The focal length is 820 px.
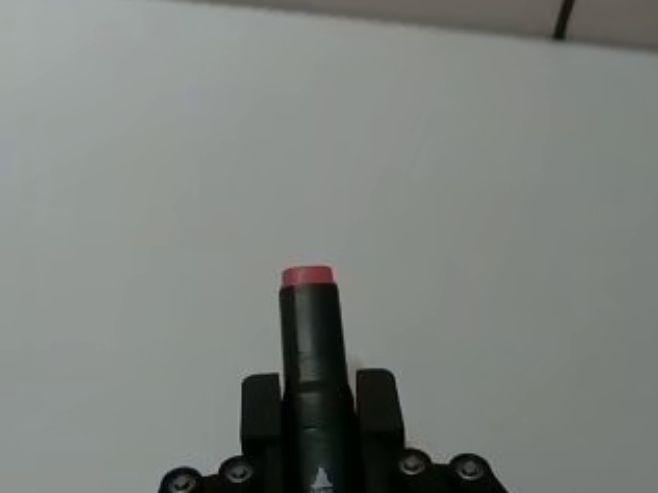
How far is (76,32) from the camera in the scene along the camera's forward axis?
0.331m

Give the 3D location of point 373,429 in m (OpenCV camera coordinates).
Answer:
(0.008, 0.033, 0.155)

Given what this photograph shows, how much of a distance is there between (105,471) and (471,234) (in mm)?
138

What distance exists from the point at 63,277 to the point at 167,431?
0.215 feet

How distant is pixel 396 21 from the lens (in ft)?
1.080

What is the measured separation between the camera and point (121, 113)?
0.309m

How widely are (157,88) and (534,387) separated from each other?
0.177 meters

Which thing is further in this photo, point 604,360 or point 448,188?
point 448,188

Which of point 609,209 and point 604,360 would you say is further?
point 609,209

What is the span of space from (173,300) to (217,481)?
0.127 m

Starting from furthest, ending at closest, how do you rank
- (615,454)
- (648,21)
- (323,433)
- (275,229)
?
(648,21) → (275,229) → (615,454) → (323,433)

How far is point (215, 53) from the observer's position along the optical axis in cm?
32.6

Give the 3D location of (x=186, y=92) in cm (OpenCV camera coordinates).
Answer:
(-5.6, -6.0, 31.5)

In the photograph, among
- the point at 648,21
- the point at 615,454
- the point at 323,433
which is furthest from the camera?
the point at 648,21

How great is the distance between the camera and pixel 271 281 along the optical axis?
0.893ft

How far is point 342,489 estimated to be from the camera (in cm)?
15.1

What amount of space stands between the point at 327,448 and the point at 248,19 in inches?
8.86

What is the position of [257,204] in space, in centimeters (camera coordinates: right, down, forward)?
(-2.5, -1.5, 28.8)

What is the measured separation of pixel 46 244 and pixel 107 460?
0.261 feet

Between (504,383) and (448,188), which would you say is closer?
(504,383)

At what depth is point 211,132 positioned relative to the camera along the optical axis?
305mm

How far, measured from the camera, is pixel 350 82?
317 mm

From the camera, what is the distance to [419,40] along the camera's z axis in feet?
1.075
